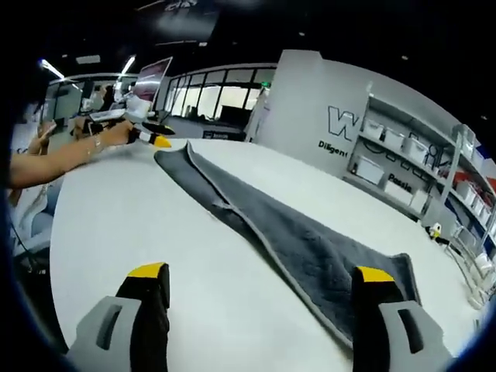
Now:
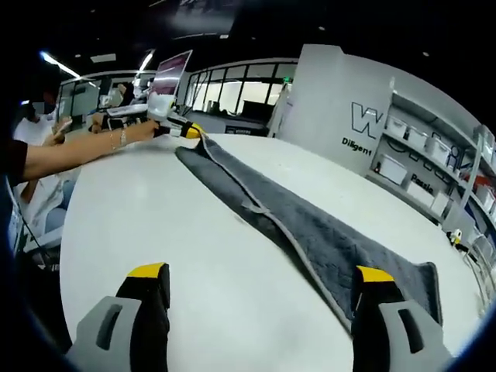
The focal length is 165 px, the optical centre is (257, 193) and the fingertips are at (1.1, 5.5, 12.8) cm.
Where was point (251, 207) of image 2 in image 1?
[221, 205]
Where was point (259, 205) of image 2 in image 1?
[228, 203]
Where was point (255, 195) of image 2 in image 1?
[226, 194]
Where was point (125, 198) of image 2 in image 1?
[108, 200]
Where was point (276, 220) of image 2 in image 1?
[243, 216]
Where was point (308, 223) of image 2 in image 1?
[274, 219]
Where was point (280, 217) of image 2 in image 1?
[248, 213]
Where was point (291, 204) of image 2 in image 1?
[259, 202]
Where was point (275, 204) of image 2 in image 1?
[245, 203]
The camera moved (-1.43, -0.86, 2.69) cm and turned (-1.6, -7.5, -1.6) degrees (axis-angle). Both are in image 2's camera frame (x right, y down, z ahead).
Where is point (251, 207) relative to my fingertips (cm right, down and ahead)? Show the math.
Match in image 1: (221, 205)
Lens distortion: small
Without the rotation = (221, 205) rotated by (1.6, 7.5, 1.6) degrees = (243, 199)
Disparity in x = 243 - 251 = -8 px, too small to triangulate
Depth ~ 26.3 cm
Right of the camera = (x - centre x) * depth / focal length = (251 - 257) * 26.3 / 165 = -1.0 cm
Down from the camera = (y - centre y) * depth / focal length = (207 - 193) * 26.3 / 165 = 2.2 cm
Offset = (right, down, depth) - fingertips = (-1.0, 2.2, 26.3) - (1.1, 5.5, 12.8) = (-2.1, -3.3, 13.5) cm
Between the fingers? no
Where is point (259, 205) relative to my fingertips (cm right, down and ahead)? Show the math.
Match in image 1: (228, 203)
Lens distortion: small
Without the rotation = (228, 203) rotated by (1.6, 7.5, 1.6) degrees = (250, 198)
Disparity in x = 250 - 259 = -9 px, too small to triangulate
Depth ~ 26.9 cm
Right of the camera = (x - centre x) * depth / focal length = (259 - 257) * 26.9 / 165 = 0.3 cm
Down from the camera = (y - centre y) * depth / focal length = (205 - 193) * 26.9 / 165 = 2.0 cm
Offset = (right, down, depth) - fingertips = (0.3, 2.0, 26.9) - (1.1, 5.5, 12.8) = (-0.8, -3.5, 14.1) cm
Between the fingers? no
